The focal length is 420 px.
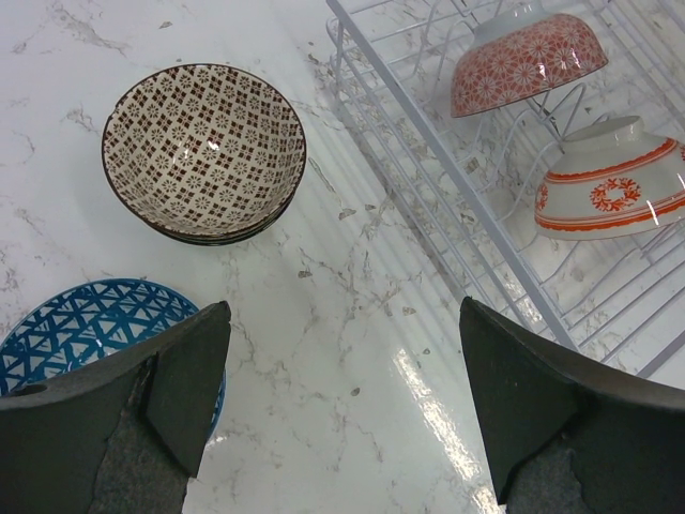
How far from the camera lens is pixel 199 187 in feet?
0.959

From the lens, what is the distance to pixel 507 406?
104 millimetres

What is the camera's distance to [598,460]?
0.217 feet

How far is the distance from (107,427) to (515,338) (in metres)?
0.090

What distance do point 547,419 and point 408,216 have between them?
0.278m

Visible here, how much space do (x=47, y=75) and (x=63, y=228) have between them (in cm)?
12.9

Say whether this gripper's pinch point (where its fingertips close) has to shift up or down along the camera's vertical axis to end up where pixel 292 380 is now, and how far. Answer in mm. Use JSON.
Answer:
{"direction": "down", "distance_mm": 67}

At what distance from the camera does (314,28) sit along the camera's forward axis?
391mm

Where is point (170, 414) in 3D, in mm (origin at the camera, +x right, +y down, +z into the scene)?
(-42, 37, 99)

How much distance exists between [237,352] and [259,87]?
0.179 meters

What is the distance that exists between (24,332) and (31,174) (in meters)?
0.138

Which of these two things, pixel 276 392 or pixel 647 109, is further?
pixel 647 109

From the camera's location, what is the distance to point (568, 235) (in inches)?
11.20

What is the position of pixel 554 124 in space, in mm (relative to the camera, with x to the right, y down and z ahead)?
(207, -134, 418)

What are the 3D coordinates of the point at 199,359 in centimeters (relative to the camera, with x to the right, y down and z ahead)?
(-4.2, 2.9, 11.8)

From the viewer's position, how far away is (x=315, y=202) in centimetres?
33.8

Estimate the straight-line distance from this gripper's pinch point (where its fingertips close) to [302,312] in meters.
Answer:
0.165

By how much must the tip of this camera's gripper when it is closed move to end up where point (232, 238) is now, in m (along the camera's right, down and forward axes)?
(-0.067, -0.030, 0.101)

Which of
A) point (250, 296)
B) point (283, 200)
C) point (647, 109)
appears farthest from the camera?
point (647, 109)

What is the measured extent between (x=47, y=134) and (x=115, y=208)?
0.078m

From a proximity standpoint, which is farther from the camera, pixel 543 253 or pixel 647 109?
pixel 647 109

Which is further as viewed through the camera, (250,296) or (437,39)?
(437,39)

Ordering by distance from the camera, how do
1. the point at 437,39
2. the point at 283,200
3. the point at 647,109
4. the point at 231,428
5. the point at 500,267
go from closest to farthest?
the point at 283,200 < the point at 231,428 < the point at 500,267 < the point at 437,39 < the point at 647,109

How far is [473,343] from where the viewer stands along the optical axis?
0.432ft

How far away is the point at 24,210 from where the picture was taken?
28.9 cm

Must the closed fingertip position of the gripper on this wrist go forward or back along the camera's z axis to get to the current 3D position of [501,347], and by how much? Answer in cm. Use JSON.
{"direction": "back", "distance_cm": 4.1}

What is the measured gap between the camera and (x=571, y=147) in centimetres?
29.0
